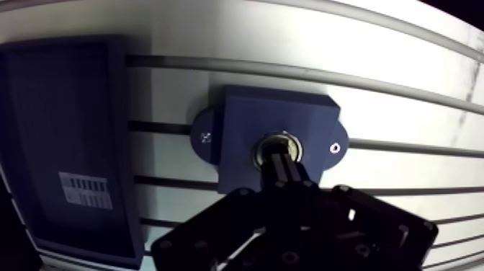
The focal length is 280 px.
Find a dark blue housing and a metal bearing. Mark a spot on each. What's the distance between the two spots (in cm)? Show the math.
Dark blue housing: pixel (245, 119), depth ≈ 17.5 cm
Metal bearing: pixel (289, 142), depth ≈ 17.9 cm
Difference in the image plane ≈ 3.3 cm
Depth difference = 17.9 - 17.5 = 0.4 cm
Total distance = sqrt(difference in the image plane^2 + depth difference^2) = sqrt(3.3^2 + 0.4^2) = 3.3 cm
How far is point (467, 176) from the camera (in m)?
0.232
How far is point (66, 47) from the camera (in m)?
0.164
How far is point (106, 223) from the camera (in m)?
0.240
